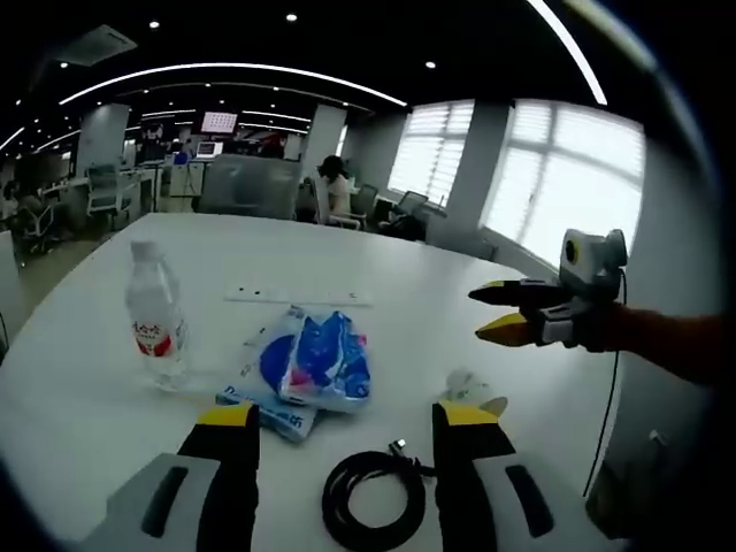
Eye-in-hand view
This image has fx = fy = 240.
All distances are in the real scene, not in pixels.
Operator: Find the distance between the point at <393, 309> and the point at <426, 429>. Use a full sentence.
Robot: The point at <393, 309> and the point at <426, 429> are 26.2 centimetres apart.
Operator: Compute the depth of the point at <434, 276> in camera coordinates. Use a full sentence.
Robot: The distance from the camera to the point at <434, 276> is 69.2 centimetres.
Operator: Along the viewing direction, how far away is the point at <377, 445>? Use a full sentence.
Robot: The z-distance from the camera to the point at <377, 445> is 23.2 centimetres.
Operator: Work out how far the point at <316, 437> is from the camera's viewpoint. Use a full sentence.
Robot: The z-distance from the camera to the point at <316, 437> is 22.6 centimetres.
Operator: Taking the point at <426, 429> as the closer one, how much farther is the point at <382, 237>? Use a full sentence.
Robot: Seen from the camera, the point at <382, 237> lies further off than the point at <426, 429> by about 66.6 centimetres.
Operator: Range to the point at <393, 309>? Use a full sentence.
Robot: Looking through the camera, the point at <393, 309> is about 48.4 centimetres away.
